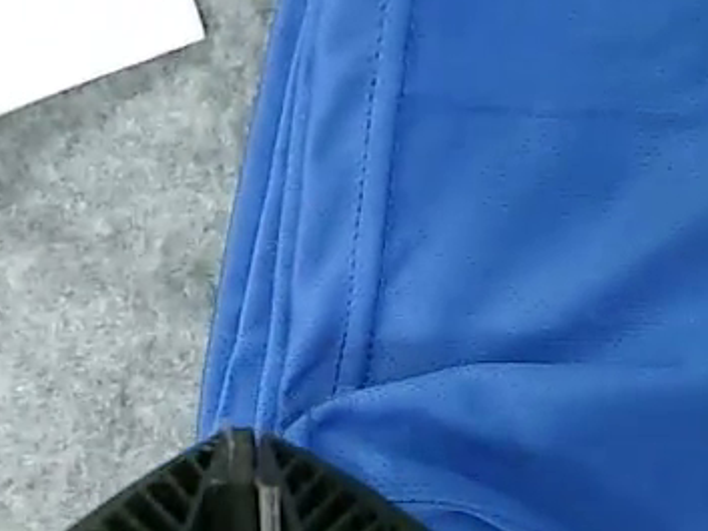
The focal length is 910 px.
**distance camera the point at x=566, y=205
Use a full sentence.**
From the viewpoint of this photo, the point at x=566, y=205 is 17.6 cm away.

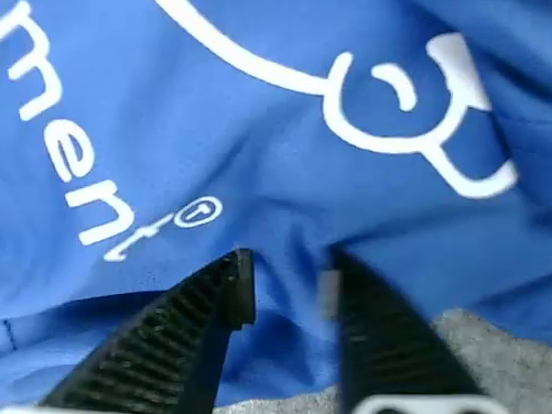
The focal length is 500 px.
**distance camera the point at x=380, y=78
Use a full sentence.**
From the viewpoint of this photo, the point at x=380, y=78 is 11.7 cm away.

